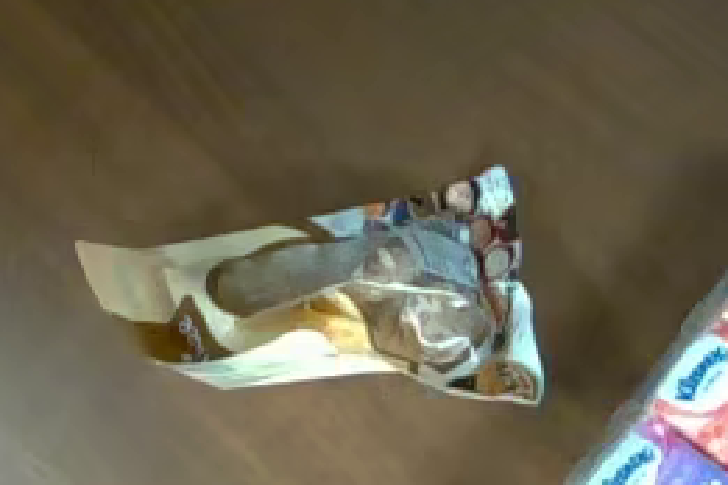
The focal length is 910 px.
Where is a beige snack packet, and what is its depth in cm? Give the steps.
Pixel: (372, 288)
Edge pixels: (149, 352), (520, 284)
Size in pixels = sqrt((520 - 149)^2 + (352 - 284)^2) = 377 px
Actual size ≈ 17.3 cm
Depth = focal length * actual size / size in pixels = 910 * 17.3 / 377 = 41.8 cm
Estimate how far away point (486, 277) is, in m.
0.43
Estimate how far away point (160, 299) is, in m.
0.44
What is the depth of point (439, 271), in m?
0.41
